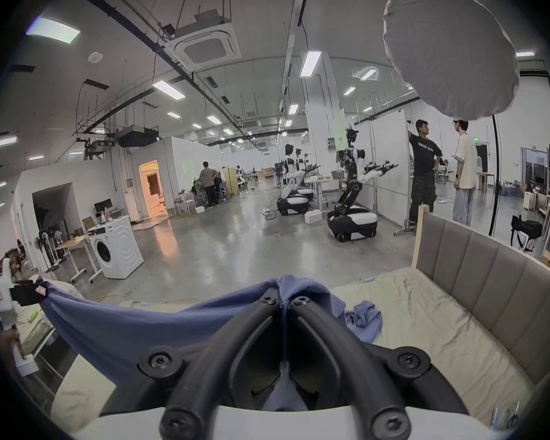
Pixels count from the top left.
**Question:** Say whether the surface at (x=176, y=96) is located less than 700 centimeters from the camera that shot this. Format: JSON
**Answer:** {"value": true}

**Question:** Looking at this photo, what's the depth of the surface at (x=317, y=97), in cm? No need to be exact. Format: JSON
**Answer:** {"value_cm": 493}

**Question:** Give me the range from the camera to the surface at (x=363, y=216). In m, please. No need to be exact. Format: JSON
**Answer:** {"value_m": 2.23}

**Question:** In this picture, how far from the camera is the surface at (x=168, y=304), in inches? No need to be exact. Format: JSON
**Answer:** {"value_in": 34}

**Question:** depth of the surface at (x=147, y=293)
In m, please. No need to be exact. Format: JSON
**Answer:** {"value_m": 1.66}

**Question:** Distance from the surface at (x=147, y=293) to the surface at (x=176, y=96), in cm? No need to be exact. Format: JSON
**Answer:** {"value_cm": 446}

